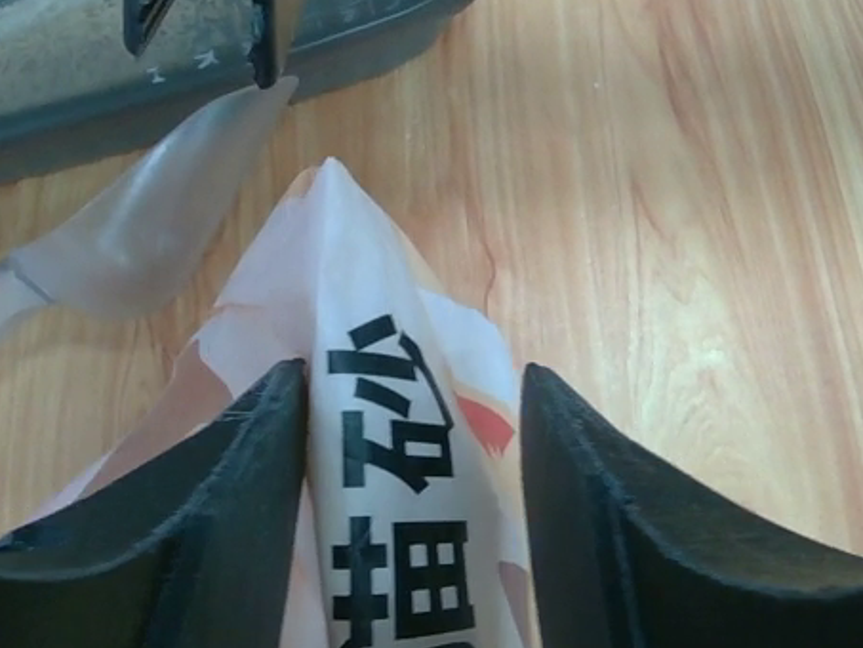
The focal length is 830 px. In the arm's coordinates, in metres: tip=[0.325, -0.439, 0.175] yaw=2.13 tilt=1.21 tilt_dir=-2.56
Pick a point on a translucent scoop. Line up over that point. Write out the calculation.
Translucent scoop: at (117, 258)
Going straight down, the gripper lands at: (412, 382)
Gap right in the picture ≈ -0.110 m
Gap up in the picture ≈ 0.066 m
Picture right, in the arm's axes = (cos(yaw), sin(yaw)) = (cos(2.13), sin(2.13)) = (-0.531, 0.848)
Picture up, in the arm's axes = (-sin(yaw), cos(yaw)) = (-0.848, -0.531)
Move = gap right × picture right + gap up × picture up = -0.110 × (-0.531, 0.848) + 0.066 × (-0.848, -0.531) = (0.002, -0.128) m
Target = tip + move = (0.325, -0.439) + (0.002, -0.128) = (0.327, -0.567) m
Distance to move = √(0.002² + (-0.128)²) = 0.128 m
Lined up already (within 0.02 m)? 0.128 ≥ 0.02, so no
